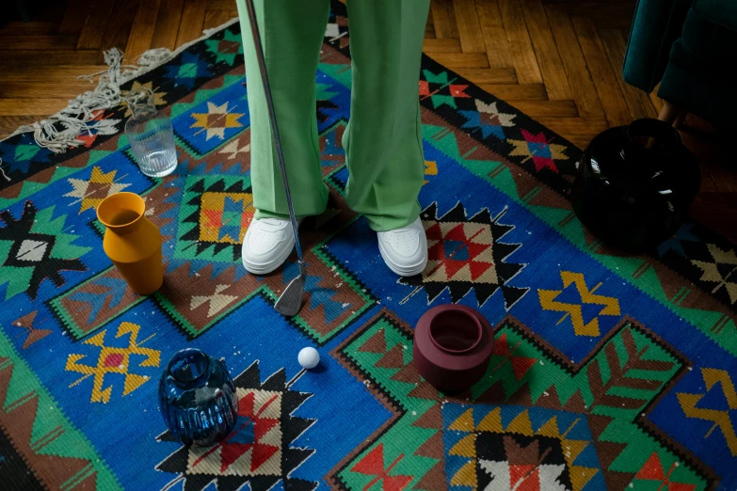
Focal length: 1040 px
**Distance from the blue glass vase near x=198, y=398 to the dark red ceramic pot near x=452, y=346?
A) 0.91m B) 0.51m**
B)

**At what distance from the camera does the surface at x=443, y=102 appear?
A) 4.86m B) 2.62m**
B)

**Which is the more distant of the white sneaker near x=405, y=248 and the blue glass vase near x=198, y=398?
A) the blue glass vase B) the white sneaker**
B)

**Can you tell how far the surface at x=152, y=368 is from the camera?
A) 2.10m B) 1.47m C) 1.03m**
A)

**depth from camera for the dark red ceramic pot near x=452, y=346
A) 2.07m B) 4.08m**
A)

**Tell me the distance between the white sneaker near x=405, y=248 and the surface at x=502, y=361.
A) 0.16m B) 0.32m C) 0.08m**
B)

